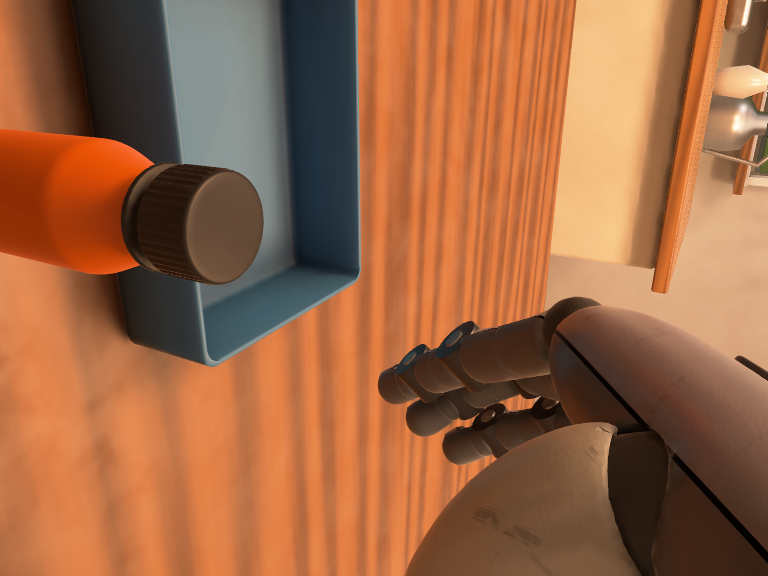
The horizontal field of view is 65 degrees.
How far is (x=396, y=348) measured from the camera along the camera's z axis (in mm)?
546

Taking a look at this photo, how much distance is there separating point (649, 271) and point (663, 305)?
21.5 cm

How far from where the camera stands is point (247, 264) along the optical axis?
0.467ft

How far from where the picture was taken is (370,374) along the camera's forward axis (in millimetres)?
509

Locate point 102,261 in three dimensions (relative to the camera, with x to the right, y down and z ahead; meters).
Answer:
(-0.067, -0.006, 0.144)

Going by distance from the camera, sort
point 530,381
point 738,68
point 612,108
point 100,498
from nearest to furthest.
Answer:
1. point 530,381
2. point 100,498
3. point 612,108
4. point 738,68

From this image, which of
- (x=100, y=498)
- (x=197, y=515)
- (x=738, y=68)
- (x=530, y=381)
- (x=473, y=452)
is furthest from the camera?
(x=738, y=68)

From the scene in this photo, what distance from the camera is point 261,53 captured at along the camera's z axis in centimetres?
32.1

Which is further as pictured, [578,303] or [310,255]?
[310,255]

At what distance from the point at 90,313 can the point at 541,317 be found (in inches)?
8.16

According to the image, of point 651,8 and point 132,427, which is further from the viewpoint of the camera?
point 651,8

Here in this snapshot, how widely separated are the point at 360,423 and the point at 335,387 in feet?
0.210

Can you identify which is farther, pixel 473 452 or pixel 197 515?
pixel 197 515

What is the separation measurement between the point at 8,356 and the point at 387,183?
0.305m

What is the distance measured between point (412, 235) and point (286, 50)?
0.232 meters

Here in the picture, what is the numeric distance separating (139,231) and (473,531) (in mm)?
92

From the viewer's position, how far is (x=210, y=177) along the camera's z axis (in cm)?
12.7

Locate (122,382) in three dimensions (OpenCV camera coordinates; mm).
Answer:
(-121, 44, 281)

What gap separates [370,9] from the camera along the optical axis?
0.412 metres

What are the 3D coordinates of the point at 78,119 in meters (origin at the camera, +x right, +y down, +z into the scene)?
(-0.121, -0.066, 0.239)

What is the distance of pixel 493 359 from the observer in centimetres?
13.7

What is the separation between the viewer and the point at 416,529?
68.0 centimetres

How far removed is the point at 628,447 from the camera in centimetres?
7.7
